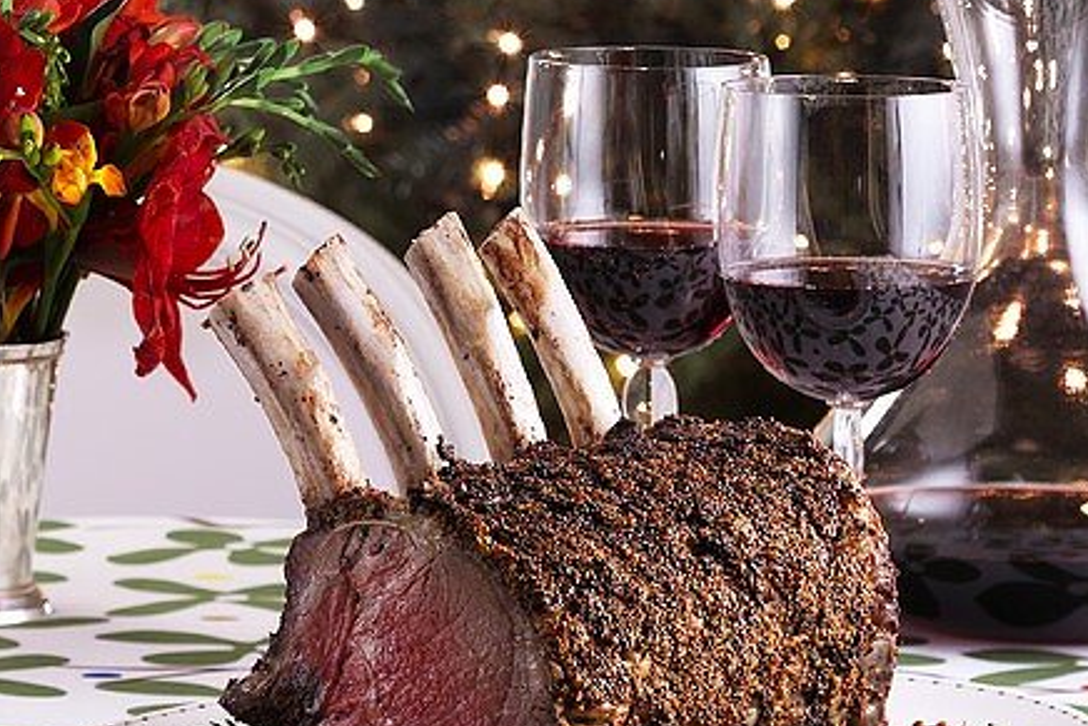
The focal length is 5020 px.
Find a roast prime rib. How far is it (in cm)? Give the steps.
Position in the image: (547, 567)
Edges: (213, 328), (882, 717)
Apparent size = sqrt((882 - 213)^2 + (717 - 328)^2) = 774 px
True size ≈ 23.7 cm
Distance = focal length * true size / apparent size = 5020 * 23.7 / 774 = 153.7 cm
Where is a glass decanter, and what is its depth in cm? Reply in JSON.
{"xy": [1064, 338], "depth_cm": 184.4}
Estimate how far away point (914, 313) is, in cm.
168.4
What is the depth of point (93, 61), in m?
1.856
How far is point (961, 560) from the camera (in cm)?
185.3
